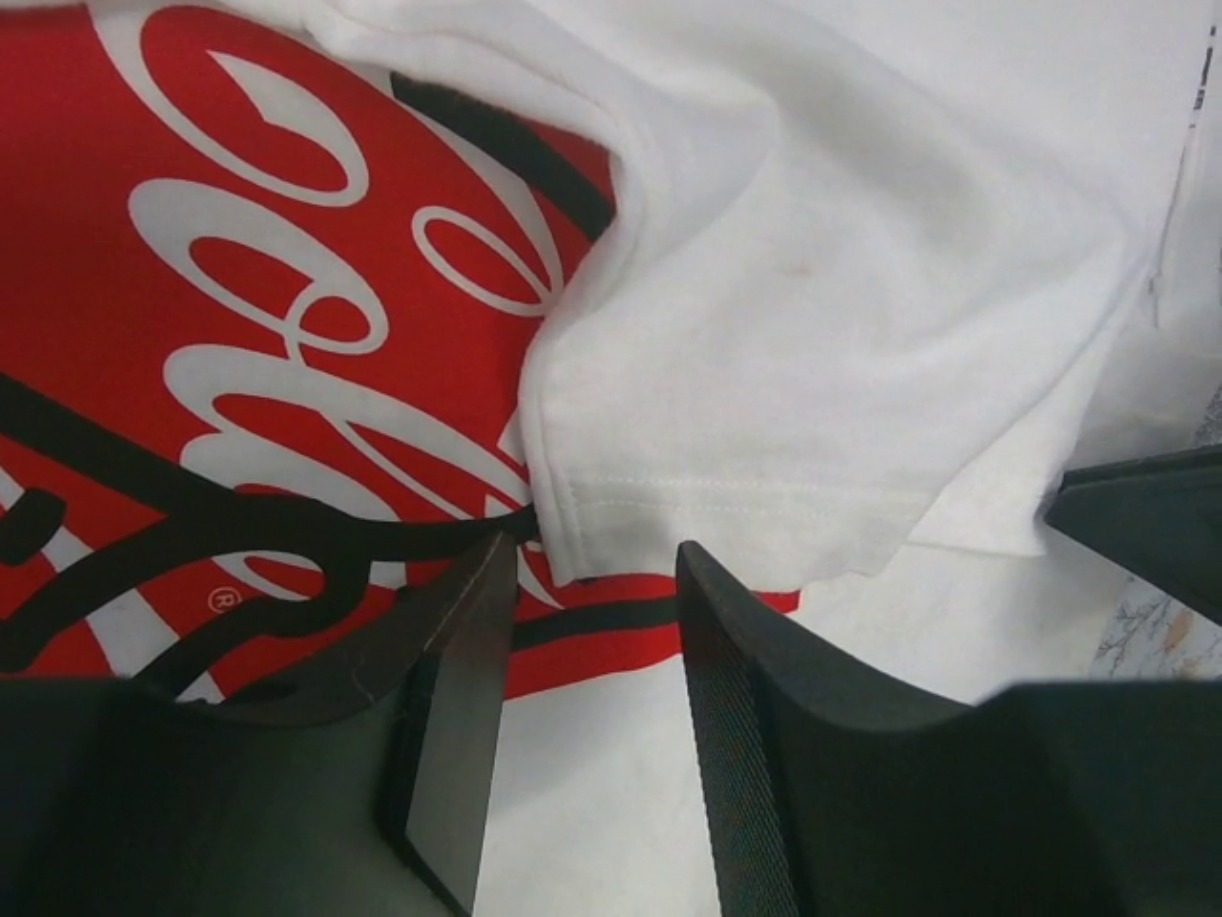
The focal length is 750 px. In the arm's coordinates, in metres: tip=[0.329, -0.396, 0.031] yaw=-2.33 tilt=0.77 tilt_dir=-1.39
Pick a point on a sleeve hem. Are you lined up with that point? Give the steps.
Sleeve hem: at (764, 507)
Where the gripper would land if lowered vertically: (572, 543)
Gap right in the image ≈ 0.041 m
Gap up in the image ≈ 0.005 m
Image right, in the arm's axes = (cos(yaw), sin(yaw)) = (cos(-2.33), sin(-2.33)) = (-0.688, -0.725)
Image up, in the arm's axes = (-sin(yaw), cos(yaw)) = (0.725, -0.688)
Move = gap right × image right + gap up × image up = 0.041 × (-0.688, -0.725) + 0.005 × (0.725, -0.688) = (-0.025, -0.033) m
New position = tip + move = (0.329, -0.396) + (-0.025, -0.033) = (0.304, -0.429) m
Length of the move = √((-0.025)² + (-0.033)²) = 0.041 m
Lined up (within 0.02 m)? 0.041 ≥ 0.02, so no
